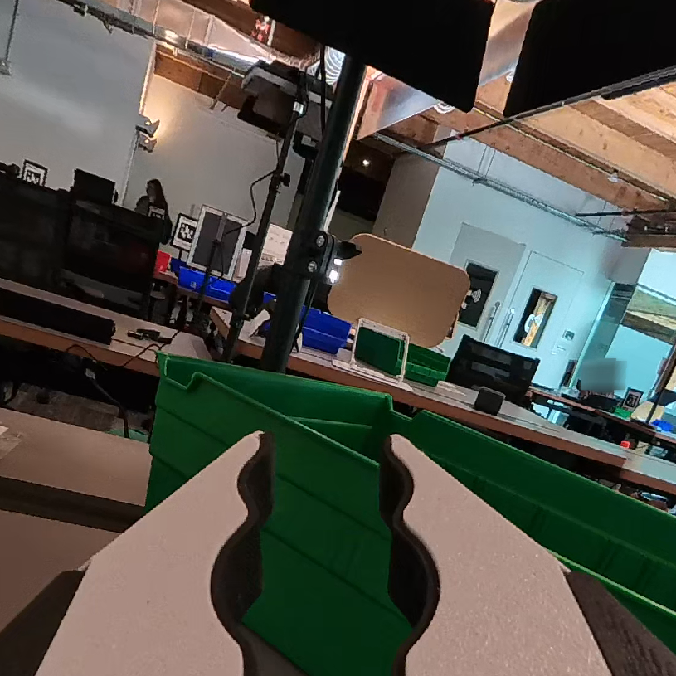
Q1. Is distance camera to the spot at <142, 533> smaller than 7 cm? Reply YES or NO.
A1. NO

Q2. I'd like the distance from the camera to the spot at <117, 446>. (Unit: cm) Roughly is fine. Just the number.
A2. 50

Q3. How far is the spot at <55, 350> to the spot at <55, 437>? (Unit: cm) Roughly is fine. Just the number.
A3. 121

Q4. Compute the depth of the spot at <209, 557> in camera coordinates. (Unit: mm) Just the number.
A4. 92

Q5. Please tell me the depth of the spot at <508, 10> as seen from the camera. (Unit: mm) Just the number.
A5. 4508

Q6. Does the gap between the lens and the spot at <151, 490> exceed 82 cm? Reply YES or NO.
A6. NO

